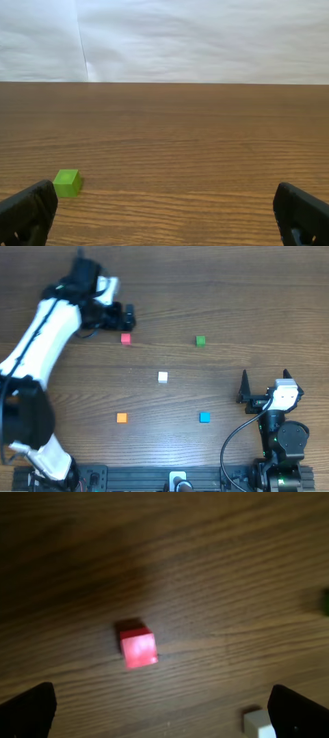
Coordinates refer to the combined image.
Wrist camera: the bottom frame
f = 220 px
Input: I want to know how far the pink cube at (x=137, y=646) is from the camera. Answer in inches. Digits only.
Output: 7.1
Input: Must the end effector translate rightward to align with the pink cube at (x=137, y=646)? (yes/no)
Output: no
